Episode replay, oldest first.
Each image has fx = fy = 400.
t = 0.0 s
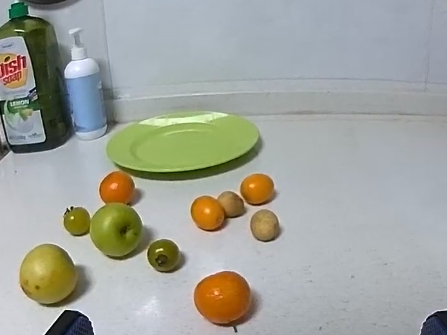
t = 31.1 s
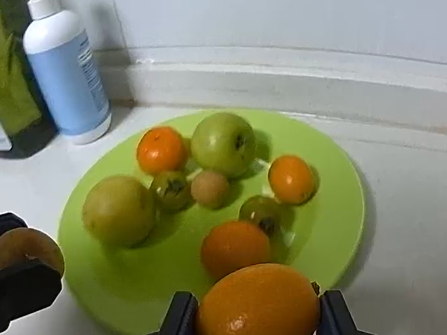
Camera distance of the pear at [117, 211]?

Approximately 24.1 cm.

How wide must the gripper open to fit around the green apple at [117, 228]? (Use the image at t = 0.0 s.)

My estimate is 5.1 cm.

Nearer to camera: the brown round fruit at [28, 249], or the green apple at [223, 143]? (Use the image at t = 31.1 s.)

Closer: the brown round fruit

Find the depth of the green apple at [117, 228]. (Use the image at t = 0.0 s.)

That's 33.5 cm.

